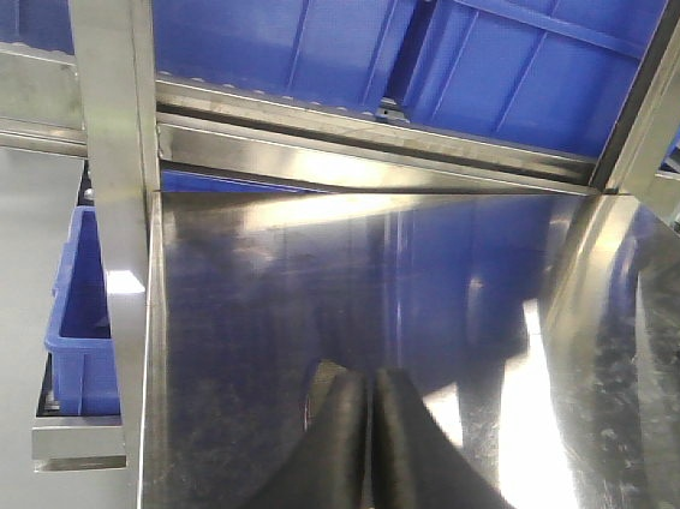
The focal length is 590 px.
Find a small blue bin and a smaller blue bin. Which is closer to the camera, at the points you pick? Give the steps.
Small blue bin: at (314, 51), depth ~ 71.4 cm
Smaller blue bin: at (78, 342), depth ~ 80.3 cm
Depths: 71.4 < 80.3
Closer: small blue bin
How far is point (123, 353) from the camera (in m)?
0.721
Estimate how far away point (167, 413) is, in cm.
39.2
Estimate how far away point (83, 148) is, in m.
0.615
